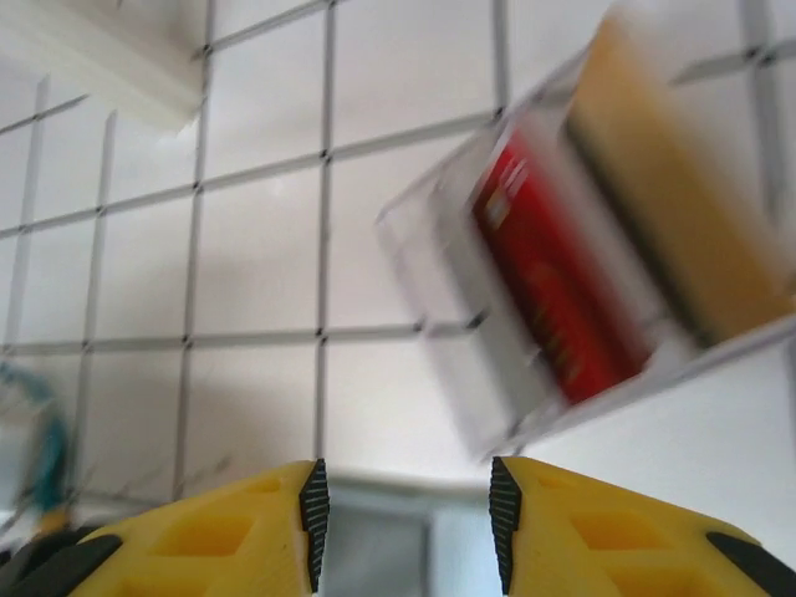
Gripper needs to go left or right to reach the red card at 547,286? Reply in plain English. With the gripper as reference, the red card at 547,286 sits to the right.
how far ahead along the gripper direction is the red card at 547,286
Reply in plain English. To be level with the red card at 547,286, the gripper must still advance 8.4 centimeters.
